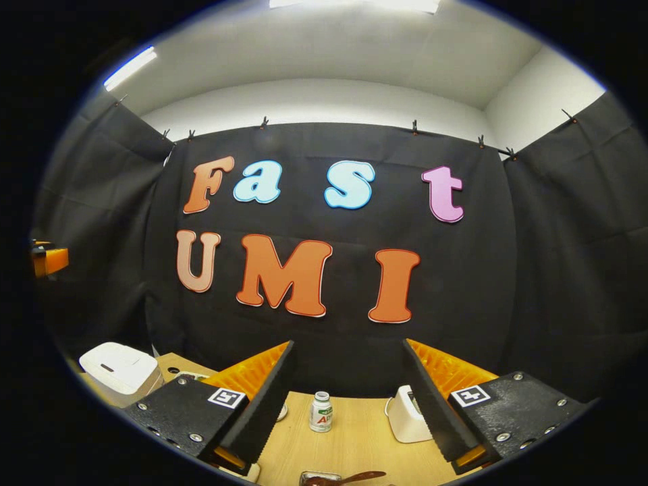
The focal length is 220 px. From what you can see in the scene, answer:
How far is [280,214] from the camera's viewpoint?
32.80 inches

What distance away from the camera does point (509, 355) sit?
529mm

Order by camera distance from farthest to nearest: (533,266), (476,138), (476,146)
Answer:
(476,138) > (476,146) > (533,266)

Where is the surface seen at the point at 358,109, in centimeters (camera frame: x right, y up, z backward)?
(18.1, 92.0, -106.0)

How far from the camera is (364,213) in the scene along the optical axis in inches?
31.28

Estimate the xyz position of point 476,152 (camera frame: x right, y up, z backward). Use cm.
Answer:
(74.0, 52.6, -78.5)

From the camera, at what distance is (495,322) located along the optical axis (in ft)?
2.07

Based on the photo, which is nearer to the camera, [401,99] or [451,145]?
[451,145]

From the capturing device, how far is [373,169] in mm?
823

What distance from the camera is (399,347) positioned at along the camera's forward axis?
691 millimetres

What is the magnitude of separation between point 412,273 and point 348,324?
317mm

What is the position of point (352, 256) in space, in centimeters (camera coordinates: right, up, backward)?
(10.3, -5.4, -77.4)

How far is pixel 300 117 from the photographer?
106.7 centimetres

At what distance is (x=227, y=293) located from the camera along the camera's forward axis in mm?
817

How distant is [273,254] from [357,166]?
52.2 cm

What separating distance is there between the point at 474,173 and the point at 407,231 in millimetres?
492

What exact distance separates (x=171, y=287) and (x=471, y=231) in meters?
1.40

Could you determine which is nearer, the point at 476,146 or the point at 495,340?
the point at 495,340

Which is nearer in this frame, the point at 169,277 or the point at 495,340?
the point at 495,340

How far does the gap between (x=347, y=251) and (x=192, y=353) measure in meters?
0.97

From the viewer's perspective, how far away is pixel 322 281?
77.2 centimetres

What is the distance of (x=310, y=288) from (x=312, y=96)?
1.30 metres

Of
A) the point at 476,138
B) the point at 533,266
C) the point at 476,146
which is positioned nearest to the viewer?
the point at 533,266
